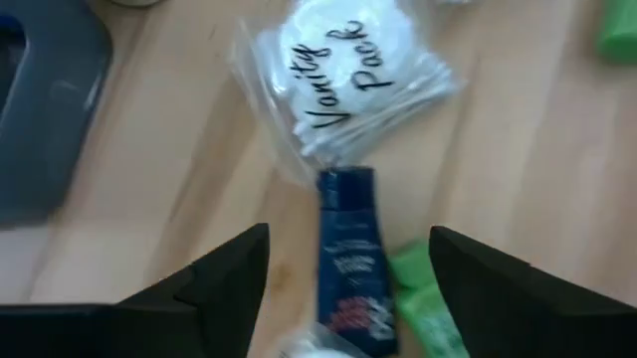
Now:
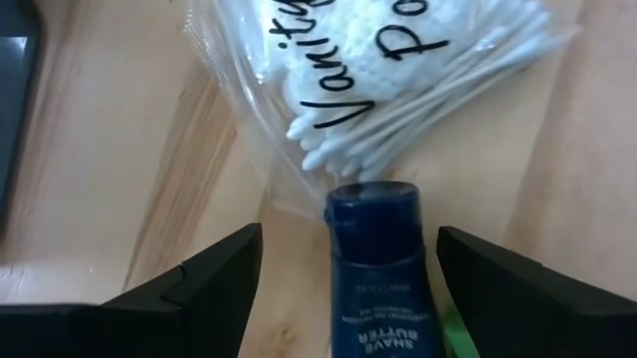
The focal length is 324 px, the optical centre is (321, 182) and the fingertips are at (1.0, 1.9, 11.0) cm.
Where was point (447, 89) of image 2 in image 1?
[393, 110]
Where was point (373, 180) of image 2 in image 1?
[346, 165]
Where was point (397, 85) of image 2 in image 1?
[363, 105]
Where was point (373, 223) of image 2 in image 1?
[348, 185]
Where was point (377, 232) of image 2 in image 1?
[349, 190]
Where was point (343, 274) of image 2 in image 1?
[326, 219]
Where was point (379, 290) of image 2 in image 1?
[349, 227]
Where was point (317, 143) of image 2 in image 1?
[312, 138]
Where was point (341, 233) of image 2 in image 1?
[328, 190]
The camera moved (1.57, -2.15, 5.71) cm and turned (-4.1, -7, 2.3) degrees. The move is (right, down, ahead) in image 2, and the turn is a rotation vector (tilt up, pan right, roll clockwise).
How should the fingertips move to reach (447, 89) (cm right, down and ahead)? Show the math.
Match in image 1: (393, 110)
Lens distortion: small
Corrected for the turn = (393, 110) rotated by (4.1, 7, -2.3) degrees = (434, 78)
Shift in x = 434 - 447 = -13 px
Pixels from centre = 434 - 321 = 113 px
Depth = (focal length · move right - pixels from centre · move ahead) / shift = (324 · 1.57 - 113 · 5.71) / (-13) = (508.68 - 645.23) / (-13) = -136.55 / (-13) = 10.5 cm
Right of the camera = (x - centre x) · depth / focal length = (447 - 321) · 10.5 / 324 = 4.1 cm
Down from the camera = (y - centre y) · depth / focal length = (89 - 182) · 10.5 / 324 = -3.0 cm
Offset = (right, down, depth) - fingertips = (4.1, -3.0, 10.5) - (1.0, 1.9, 11.0) = (3.1, -4.9, -0.5) cm
Between the fingers? no
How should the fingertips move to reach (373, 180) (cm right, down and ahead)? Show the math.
Match in image 1: (346, 165)
Lens distortion: small
Corrected for the turn = (346, 165) rotated by (4.1, 7, -2.3) degrees = (386, 139)
Shift in y = 139 - 180 = -41 px
Pixels from centre = 139 - 182 = -43 px
Depth = (focal length · move down - pixels from centre · move ahead) / shift = (324 · (-2.15) - (-43) · 5.71) / (-41) = (-696.6 - (-245.53)) / (-41) = -451.07 / (-41) = 11.0 cm
Right of the camera = (x - centre x) · depth / focal length = (373 - 321) · 11.0 / 324 = 1.8 cm
Down from the camera = (y - centre y) · depth / focal length = (180 - 182) · 11.0 / 324 = -0.1 cm
Offset = (right, down, depth) - fingertips = (1.8, -0.1, 11.0) - (1.0, 1.9, 11.0) = (0.8, -2.0, 0.0) cm
Between the fingers? no
